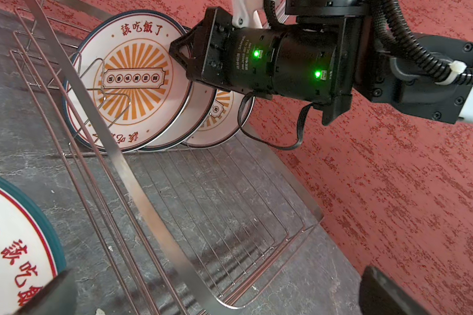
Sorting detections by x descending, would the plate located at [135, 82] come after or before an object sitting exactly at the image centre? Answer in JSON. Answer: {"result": "after"}
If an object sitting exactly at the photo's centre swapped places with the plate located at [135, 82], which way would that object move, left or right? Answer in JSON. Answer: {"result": "left"}
